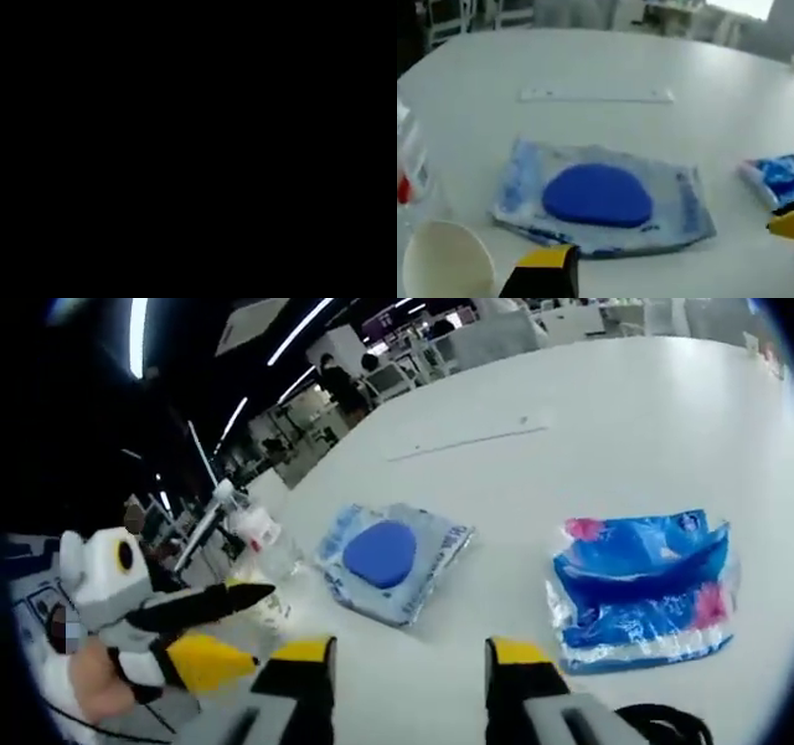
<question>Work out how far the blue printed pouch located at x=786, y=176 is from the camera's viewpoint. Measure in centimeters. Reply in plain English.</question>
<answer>It's roughly 23.9 cm from the lens.</answer>
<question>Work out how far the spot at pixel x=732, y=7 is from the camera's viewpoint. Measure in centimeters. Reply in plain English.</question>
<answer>It's roughly 274.8 cm from the lens.</answer>
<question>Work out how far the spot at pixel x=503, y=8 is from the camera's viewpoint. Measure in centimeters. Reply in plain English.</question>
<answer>It's roughly 208.6 cm from the lens.</answer>
